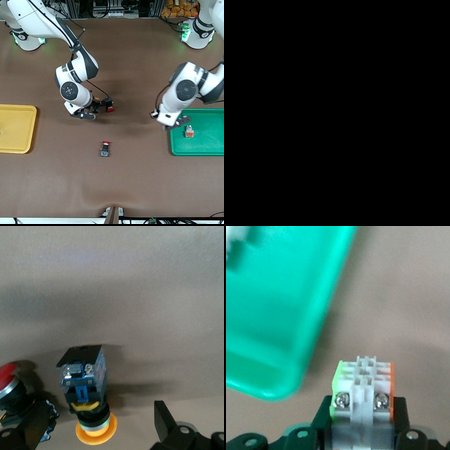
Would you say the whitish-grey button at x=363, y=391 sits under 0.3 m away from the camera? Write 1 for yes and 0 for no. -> 1
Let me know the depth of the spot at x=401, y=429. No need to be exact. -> 0.13 m.
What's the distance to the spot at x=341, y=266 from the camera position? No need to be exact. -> 0.24 m.
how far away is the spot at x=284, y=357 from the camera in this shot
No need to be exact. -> 0.27 m.
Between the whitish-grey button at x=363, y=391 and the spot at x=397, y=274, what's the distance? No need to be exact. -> 0.13 m.
